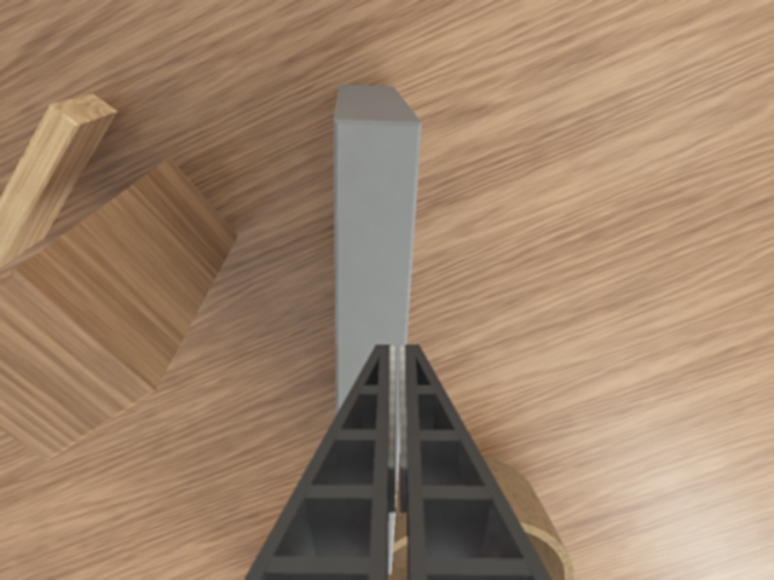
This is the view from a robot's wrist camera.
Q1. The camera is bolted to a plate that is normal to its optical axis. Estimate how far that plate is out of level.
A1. 27 deg

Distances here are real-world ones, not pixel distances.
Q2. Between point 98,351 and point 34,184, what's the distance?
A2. 82 mm

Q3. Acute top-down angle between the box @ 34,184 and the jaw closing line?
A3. 50 deg

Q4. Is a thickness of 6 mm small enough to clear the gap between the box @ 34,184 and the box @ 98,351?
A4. Yep

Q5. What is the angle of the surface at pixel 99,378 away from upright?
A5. 90 deg

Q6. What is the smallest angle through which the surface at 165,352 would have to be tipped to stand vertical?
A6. 0 deg

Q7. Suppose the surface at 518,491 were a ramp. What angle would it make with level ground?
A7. 84 deg

